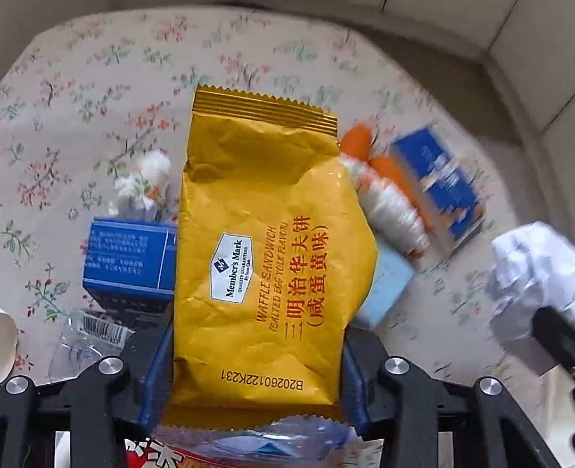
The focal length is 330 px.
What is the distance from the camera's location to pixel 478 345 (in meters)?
0.219

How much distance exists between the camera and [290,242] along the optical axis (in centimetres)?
10.9

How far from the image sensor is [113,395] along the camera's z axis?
64 millimetres

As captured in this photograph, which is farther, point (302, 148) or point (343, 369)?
point (302, 148)

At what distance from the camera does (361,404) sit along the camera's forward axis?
7.3cm

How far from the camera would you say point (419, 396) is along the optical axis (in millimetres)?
67

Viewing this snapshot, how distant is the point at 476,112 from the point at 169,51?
820 millimetres

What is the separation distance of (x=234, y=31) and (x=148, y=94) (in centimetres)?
13.1

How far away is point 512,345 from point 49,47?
0.528m

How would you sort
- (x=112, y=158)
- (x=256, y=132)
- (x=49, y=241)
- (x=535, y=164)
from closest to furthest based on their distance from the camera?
1. (x=256, y=132)
2. (x=49, y=241)
3. (x=112, y=158)
4. (x=535, y=164)

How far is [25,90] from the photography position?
247mm

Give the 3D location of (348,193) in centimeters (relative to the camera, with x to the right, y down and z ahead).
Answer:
(2.2, -1.5, 11.7)

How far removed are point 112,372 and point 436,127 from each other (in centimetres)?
34.8

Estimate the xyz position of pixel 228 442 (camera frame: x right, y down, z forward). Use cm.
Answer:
(-3.1, 11.9, 15.8)

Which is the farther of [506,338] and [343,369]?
[506,338]

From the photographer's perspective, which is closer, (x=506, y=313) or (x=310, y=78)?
(x=506, y=313)

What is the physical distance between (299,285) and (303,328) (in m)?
0.013

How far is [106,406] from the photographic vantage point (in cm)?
5.8

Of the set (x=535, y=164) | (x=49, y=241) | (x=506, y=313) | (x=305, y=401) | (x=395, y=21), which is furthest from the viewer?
(x=395, y=21)

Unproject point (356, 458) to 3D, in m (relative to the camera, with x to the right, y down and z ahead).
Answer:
(0.048, 0.145, 0.175)

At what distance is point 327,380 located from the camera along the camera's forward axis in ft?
0.300

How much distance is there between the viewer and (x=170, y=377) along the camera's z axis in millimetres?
86

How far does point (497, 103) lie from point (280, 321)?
1060 mm
